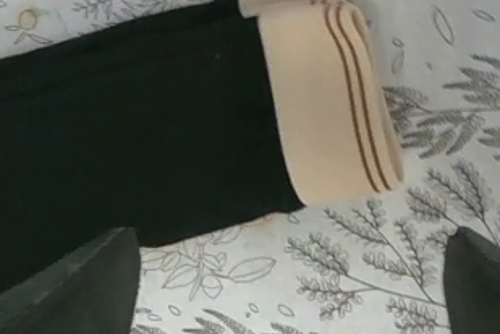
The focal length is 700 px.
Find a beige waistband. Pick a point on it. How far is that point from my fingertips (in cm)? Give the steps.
Where the fingertips would meet: at (287, 243), depth ≈ 14.9 cm
Beige waistband: at (343, 158), depth ≈ 22.5 cm
Ahead = object depth - fingertip depth = 22.5 - 14.9 = 7.6 cm
Right of the fingertips ≈ 1.8 cm
Down from the fingertips ≈ -1.8 cm
Total distance = √(ahead² + right² + down²) = √(7.6² + 1.8² + (-1.8)²) = 8.0 cm
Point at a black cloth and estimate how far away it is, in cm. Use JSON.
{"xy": [105, 132], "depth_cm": 25.3}
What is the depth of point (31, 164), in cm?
26.7
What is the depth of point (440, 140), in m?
0.244
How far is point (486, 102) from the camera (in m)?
0.238
